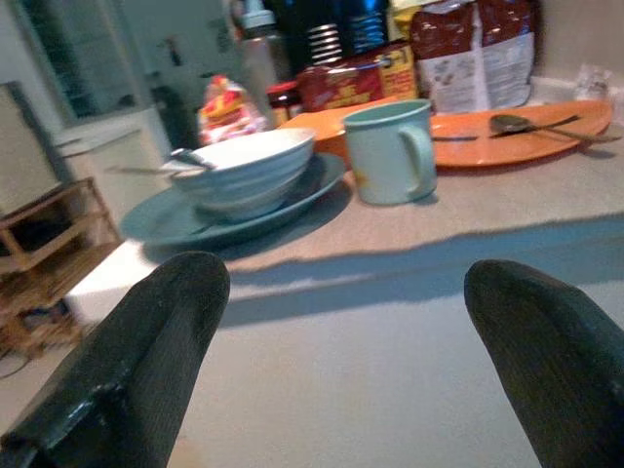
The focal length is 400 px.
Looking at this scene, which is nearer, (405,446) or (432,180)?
(432,180)

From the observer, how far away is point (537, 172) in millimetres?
353

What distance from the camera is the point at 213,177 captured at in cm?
34.2

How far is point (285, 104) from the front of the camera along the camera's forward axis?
679 millimetres

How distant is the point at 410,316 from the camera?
369mm

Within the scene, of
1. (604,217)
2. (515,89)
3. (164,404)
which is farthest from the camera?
(515,89)

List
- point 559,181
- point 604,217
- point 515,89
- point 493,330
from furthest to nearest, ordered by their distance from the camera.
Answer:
1. point 515,89
2. point 559,181
3. point 604,217
4. point 493,330

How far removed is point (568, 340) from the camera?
6.5 cm

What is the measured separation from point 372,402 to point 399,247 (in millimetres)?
213

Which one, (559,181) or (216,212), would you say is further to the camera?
(216,212)

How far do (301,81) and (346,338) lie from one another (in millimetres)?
427

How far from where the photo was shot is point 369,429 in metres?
0.452

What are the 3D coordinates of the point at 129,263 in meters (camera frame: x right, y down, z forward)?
(-0.183, 0.027, 0.389)

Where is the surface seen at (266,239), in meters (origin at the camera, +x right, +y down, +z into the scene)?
(-0.044, 0.003, 0.358)

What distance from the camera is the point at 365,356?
396 mm

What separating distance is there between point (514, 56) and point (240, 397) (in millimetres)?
577

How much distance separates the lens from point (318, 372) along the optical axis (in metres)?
0.411

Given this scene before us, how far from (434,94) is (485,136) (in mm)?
154

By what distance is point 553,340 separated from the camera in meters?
0.069

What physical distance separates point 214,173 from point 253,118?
33.6cm

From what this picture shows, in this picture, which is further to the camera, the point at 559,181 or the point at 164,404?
the point at 559,181

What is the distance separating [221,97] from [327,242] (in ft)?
1.326

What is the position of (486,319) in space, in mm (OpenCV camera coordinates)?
(40, 20, 94)
